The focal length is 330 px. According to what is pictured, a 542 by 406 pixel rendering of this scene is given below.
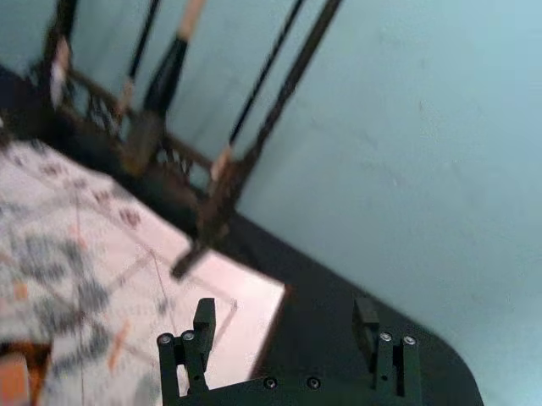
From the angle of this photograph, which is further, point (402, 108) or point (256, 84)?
point (402, 108)

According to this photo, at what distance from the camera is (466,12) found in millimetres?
340

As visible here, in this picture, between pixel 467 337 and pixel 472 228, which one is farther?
pixel 467 337

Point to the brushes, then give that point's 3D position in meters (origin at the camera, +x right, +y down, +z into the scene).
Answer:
(167,78), at (-0.089, -0.110, 0.292)

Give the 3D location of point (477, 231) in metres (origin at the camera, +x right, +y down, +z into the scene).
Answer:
(0.257, 0.035, 0.409)

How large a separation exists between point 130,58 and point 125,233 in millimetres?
261

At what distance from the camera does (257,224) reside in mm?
475

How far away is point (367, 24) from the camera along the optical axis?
0.37m

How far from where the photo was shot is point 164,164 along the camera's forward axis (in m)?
0.35

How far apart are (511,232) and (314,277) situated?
24.3cm

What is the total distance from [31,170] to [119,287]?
0.581 feet

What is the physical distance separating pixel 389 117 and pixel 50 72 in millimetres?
376

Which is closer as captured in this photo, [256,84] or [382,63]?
[256,84]

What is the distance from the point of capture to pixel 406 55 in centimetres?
36.7

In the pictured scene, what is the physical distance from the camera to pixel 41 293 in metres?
0.25

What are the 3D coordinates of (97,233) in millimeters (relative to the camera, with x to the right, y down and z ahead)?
(-164, 29, 319)

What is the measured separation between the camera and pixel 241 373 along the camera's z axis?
10.86 inches

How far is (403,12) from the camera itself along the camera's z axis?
35.5 cm
